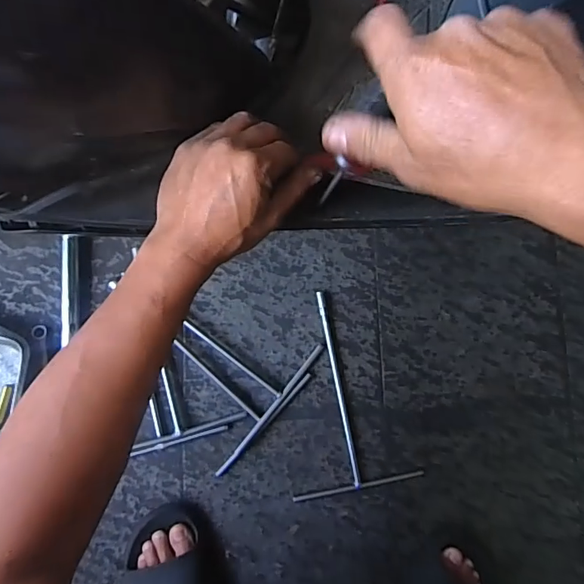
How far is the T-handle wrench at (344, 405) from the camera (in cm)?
69.0
